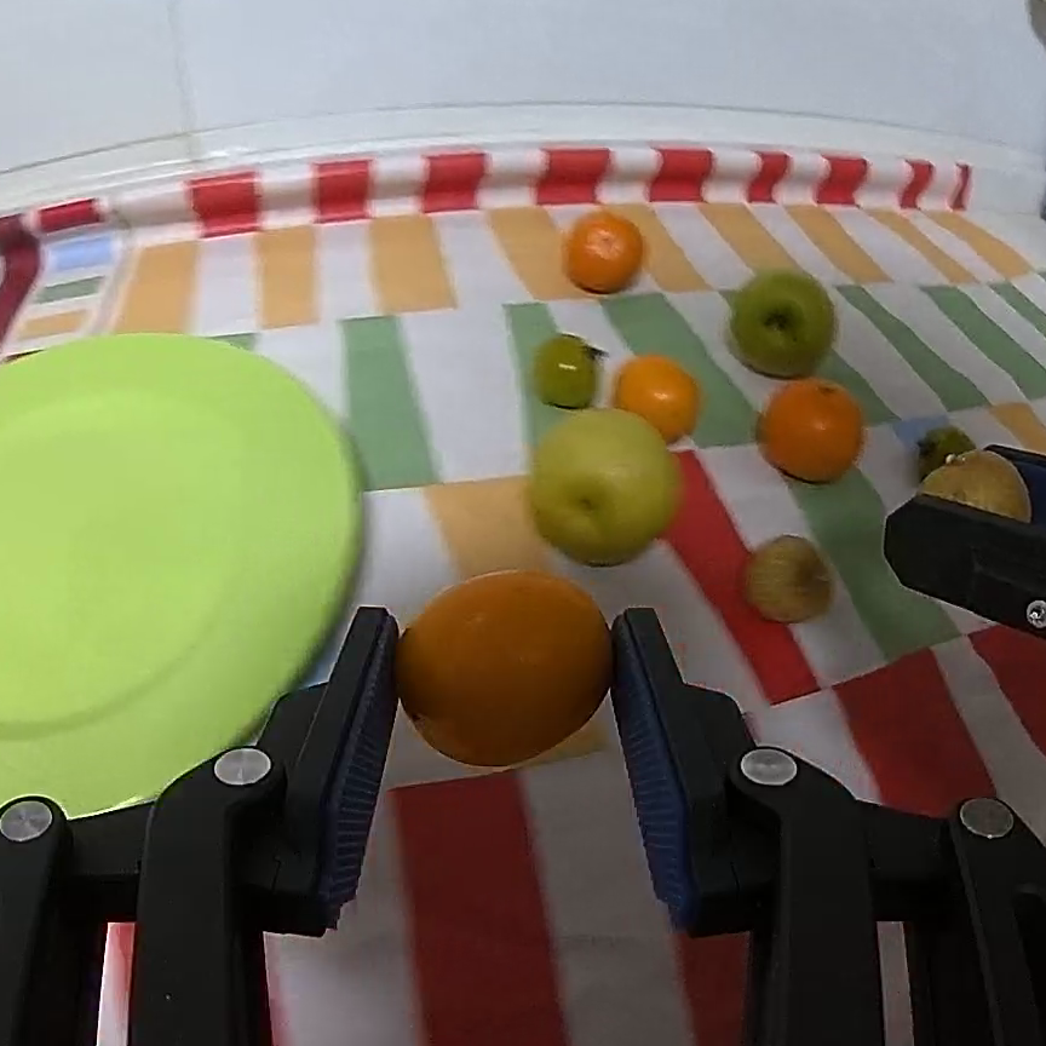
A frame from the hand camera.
Comparing the large yellow-green pear at <603, 487> and the brown fruit at <787, 578>, the physically smaller object is the brown fruit.
Carrying the large yellow-green pear at <603, 487> to the brown fruit at <787, 578> means a horizontal move to the right in the frame.
The brown fruit at <787, 578>, as compared with the lime-green plate at <75, 572>, is found further to the right in the image.
If the green apple at <780, 322> were picked up and set down at the large yellow-green pear at <603, 487>, it would have traveled across the image to the left.
The vertical direction in the picture that takes the green apple at <780, 322> to the large yellow-green pear at <603, 487> is down.
Considering only the image's vertical axis, the way the green apple at <780, 322> lies from the brown fruit at <787, 578> is up.
